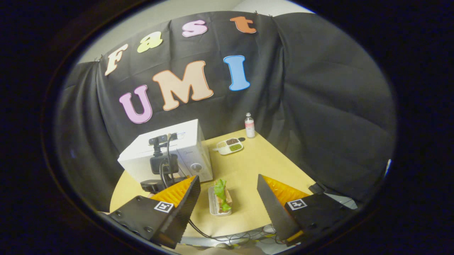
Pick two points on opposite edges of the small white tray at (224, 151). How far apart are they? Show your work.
Real span ≈ 18.1 cm
Opposite edges: (214, 150), (241, 142)
Span in the image = √((241 - 214)² + (150 - 142)²) = 28 px
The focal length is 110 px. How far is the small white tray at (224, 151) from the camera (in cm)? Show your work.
Depth = focal length · real span / span in the image = 110 · 18.1 / 28 = 71.1 cm
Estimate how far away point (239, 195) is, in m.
0.383
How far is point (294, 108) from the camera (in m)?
0.779
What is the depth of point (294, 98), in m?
0.738
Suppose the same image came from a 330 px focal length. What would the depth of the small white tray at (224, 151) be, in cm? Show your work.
Depth = focal length · real span / span in the image = 330 · 18.1 / 28 = 213.3 cm
